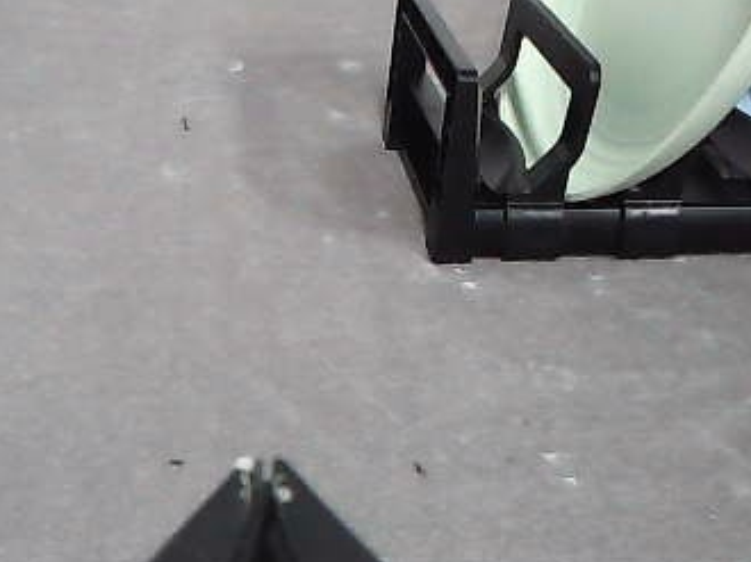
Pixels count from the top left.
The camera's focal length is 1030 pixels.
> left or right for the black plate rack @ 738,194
Right
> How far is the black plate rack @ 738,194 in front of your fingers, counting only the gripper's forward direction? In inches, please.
Around 12.1 inches
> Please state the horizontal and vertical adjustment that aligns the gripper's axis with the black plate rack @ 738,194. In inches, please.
Right: 7.9 inches, then down: 1.8 inches
